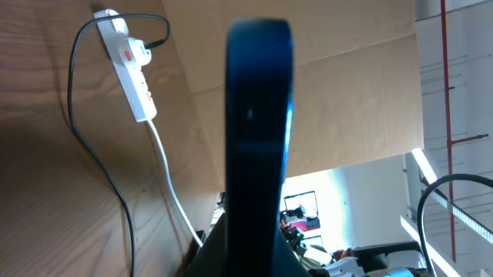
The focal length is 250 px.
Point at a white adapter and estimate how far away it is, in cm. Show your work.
Pixel: (131, 56)
Edges: (117, 73), (150, 60)
Size in pixels = sqrt((150 - 117)^2 + (73 - 60)^2) = 35 px
Physical size: about 6.5 cm
Depth = focal length * physical size / size in pixels = 250 * 6.5 / 35 = 46.4 cm
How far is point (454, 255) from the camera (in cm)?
343.9
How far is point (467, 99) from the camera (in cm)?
289.7
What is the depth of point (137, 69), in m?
0.490
